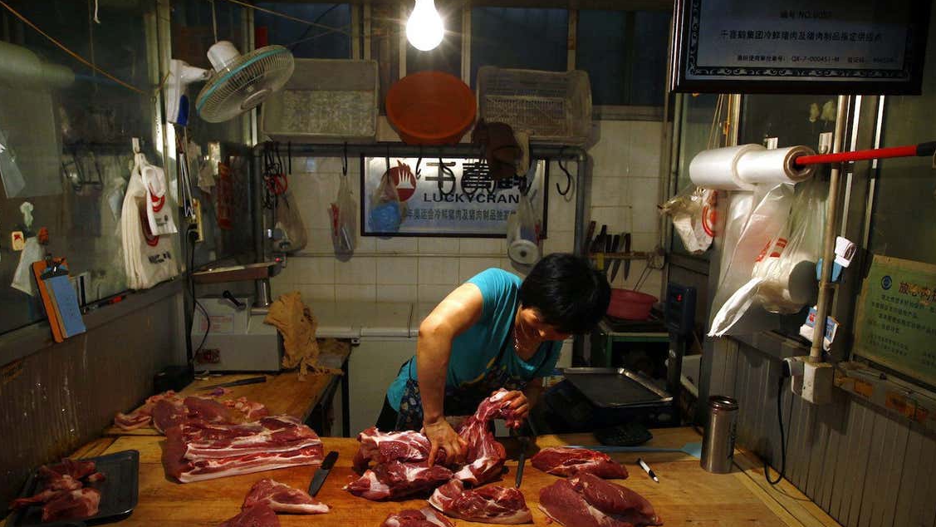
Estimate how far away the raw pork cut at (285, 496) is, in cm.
234.4
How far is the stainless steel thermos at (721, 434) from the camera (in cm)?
265.4
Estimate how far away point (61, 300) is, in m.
2.688
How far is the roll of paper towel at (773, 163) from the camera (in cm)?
238.3
